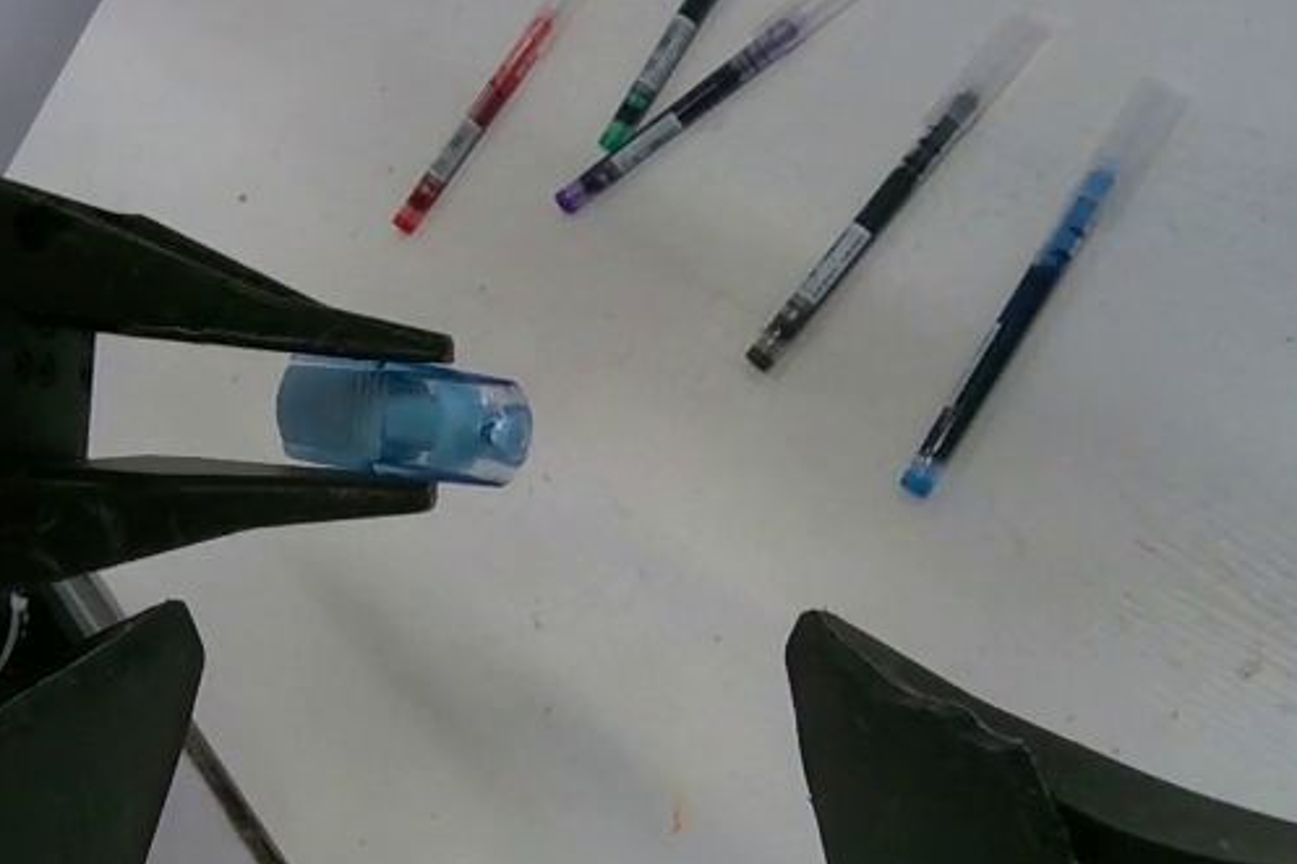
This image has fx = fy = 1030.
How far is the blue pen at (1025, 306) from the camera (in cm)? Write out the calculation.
True size ≈ 14.5 cm
Edges: (909, 488), (1167, 87)
Size in the image = √((1167 − 909)² + (488 − 87)²) = 477 px
Depth = focal length × true size ÷ size in the image = 1030 × 14.5 ÷ 477 = 31.3 cm
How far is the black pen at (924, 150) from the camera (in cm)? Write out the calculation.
True size ≈ 14.5 cm
Edges: (749, 361), (1035, 18)
Size in the image = √((1035 − 749)² + (361 − 18)²) = 447 px
Depth = focal length × true size ÷ size in the image = 1030 × 14.5 ÷ 447 = 33.4 cm
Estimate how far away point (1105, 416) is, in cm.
30.0
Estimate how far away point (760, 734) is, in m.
0.338
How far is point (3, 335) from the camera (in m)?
0.189
